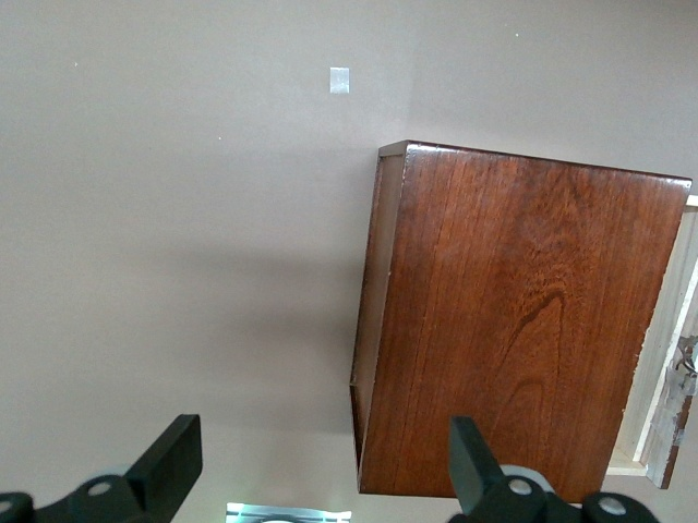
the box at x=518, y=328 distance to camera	15.3 inches
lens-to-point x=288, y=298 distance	23.0 inches
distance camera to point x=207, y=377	23.8 inches
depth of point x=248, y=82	20.3 inches
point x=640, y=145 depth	22.2 inches
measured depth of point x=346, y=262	22.7 inches
